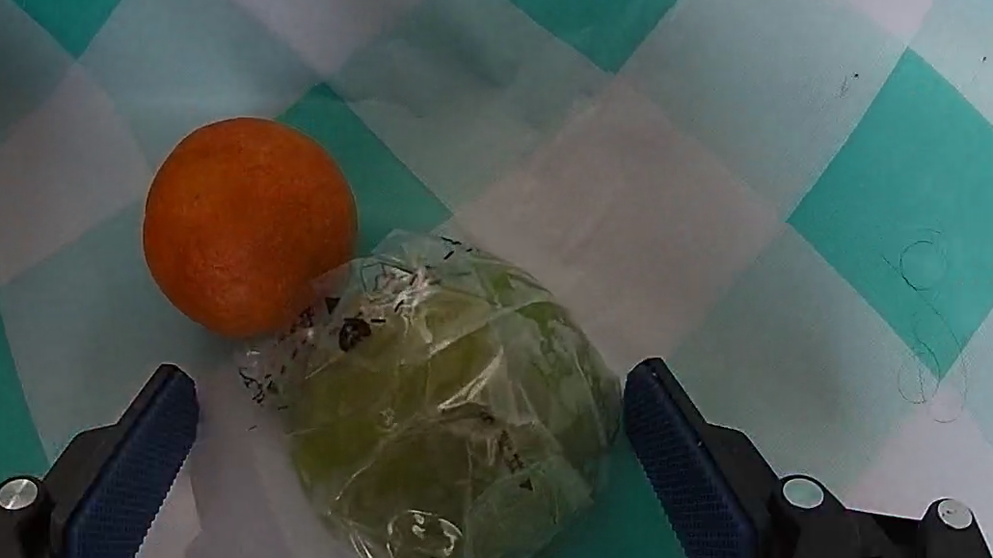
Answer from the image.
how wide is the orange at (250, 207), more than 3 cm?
Yes
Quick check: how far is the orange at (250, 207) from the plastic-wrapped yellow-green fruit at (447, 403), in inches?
2.0 in
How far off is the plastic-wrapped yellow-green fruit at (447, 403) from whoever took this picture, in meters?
0.084 m
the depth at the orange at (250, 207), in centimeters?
10.5 cm
